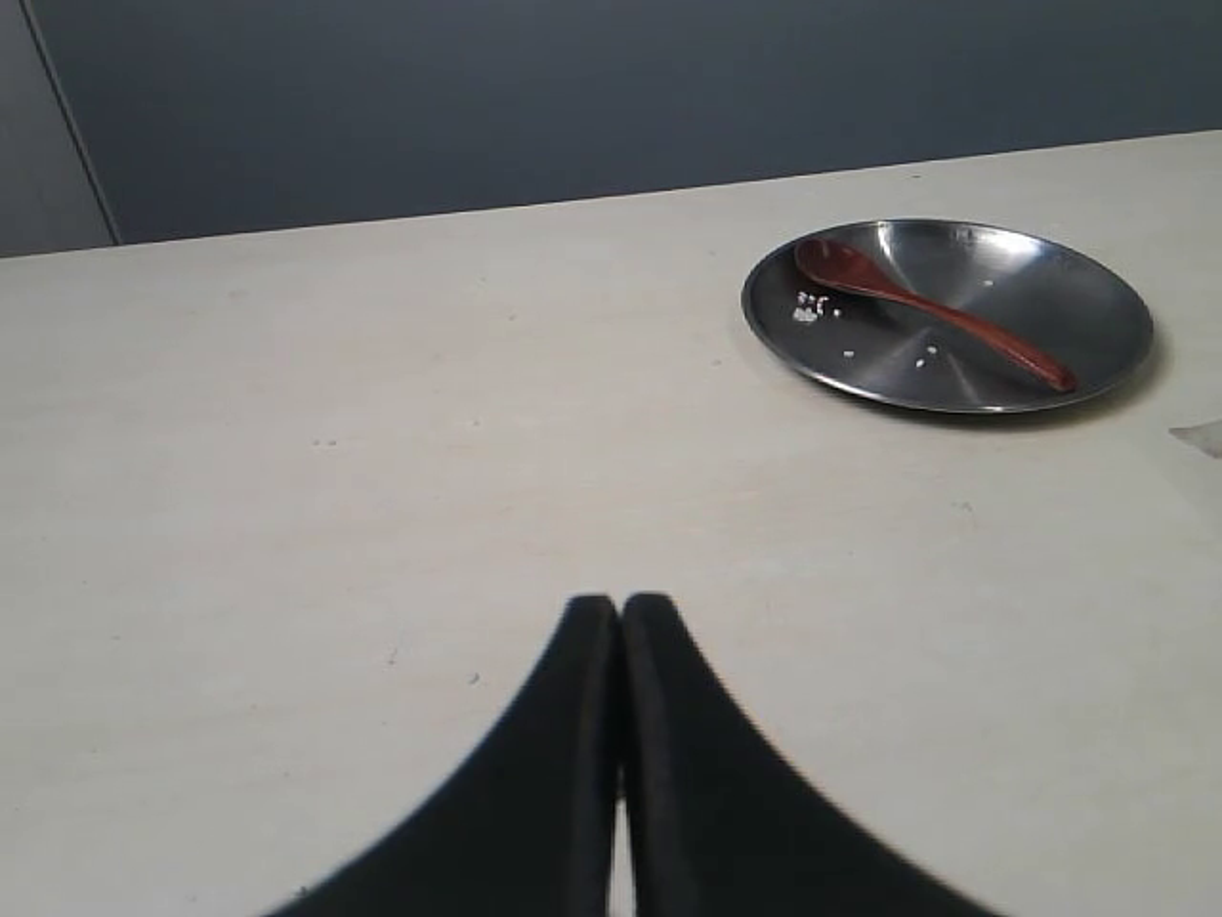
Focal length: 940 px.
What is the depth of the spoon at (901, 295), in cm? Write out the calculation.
Real size ≈ 16.3 cm
Endpoints: (797, 248), (1071, 371)
Apparent size = √((1071 - 797)² + (371 - 248)²) = 300 px
Distance = focal length × real size / apparent size = 940 × 16.3 / 300 = 51.1 cm
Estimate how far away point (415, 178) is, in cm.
81.5
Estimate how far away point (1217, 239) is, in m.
0.56
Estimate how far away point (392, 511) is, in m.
0.40
